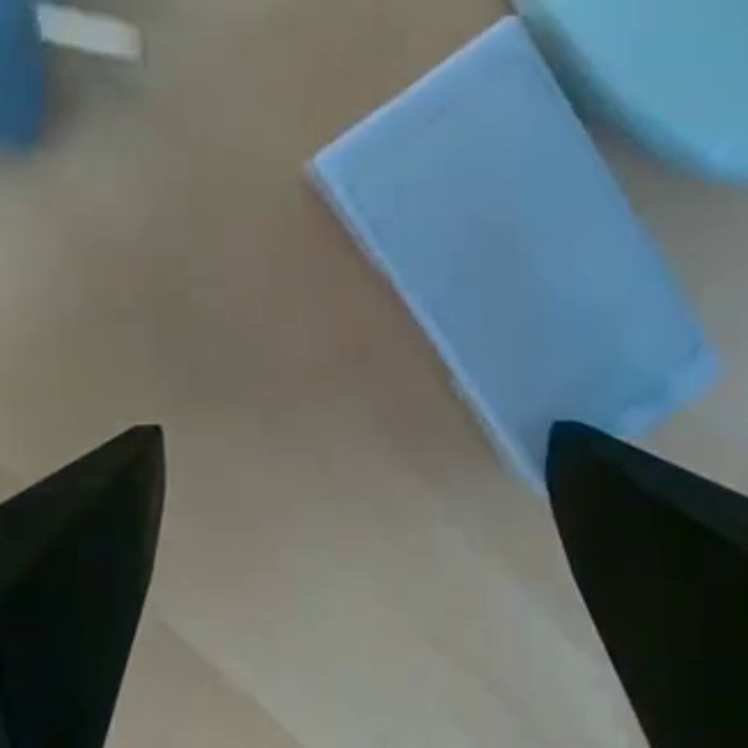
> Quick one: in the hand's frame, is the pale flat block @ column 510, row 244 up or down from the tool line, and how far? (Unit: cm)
3.0 centimeters up.
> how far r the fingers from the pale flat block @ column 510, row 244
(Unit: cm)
3.7 centimeters.
